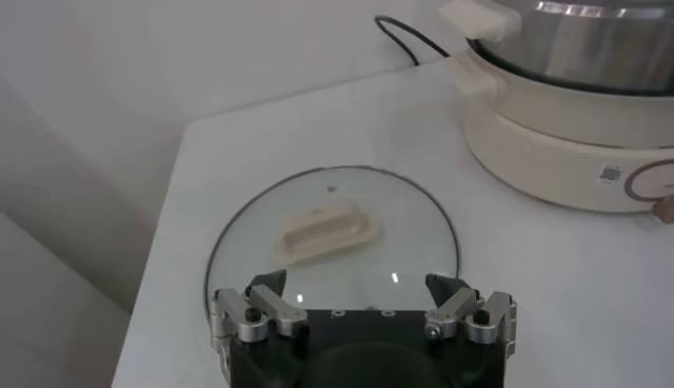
Operator: checking depth order, the spot at pixel (317,255) or the spot at pixel (482,165) nearer the camera? Tell me briefly.
Robot: That's the spot at pixel (317,255).
Operator: How far is the spot at pixel (383,188) from where the picture was taken? Tell me briefly.
Robot: It's about 44.3 cm away.
Operator: Looking from the camera, how much further away is the spot at pixel (125,17) than the spot at pixel (180,299)? Tell me briefly.
Robot: Looks like 13.9 cm.
Operator: Now find how far the spot at pixel (636,96) is from the spot at pixel (180,299). Tell me briefly.
Robot: Best guess: 46.8 cm.
Operator: Which is further off, the spot at pixel (537,125) or the spot at pixel (636,96)? Tell me briefly.
Robot: The spot at pixel (537,125) is the farther one.
Operator: Work out how far the spot at pixel (125,17) is from the spot at pixel (482,165). Tell me briefly.
Robot: About 56.1 cm.
